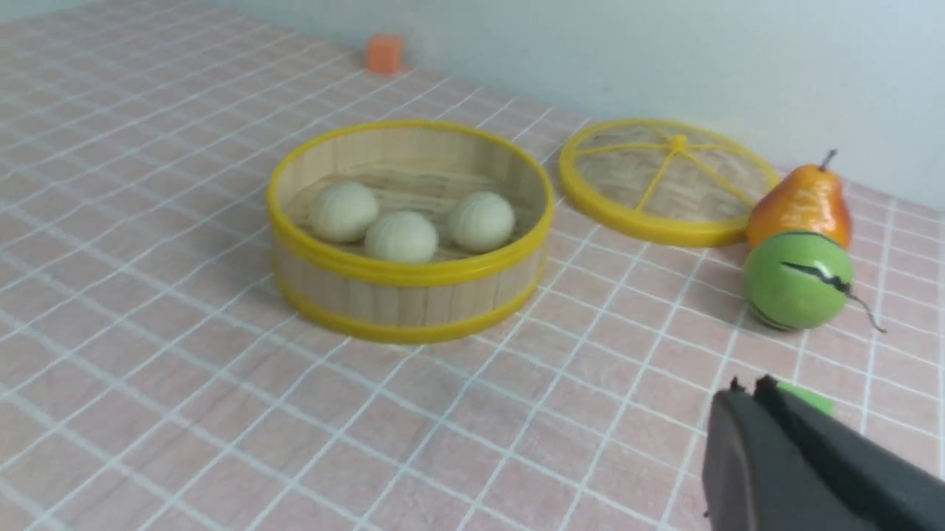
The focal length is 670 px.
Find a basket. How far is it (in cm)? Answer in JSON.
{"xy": [424, 163], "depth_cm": 60.0}
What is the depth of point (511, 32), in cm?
76.9
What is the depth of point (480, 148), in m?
0.577
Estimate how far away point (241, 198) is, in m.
0.585
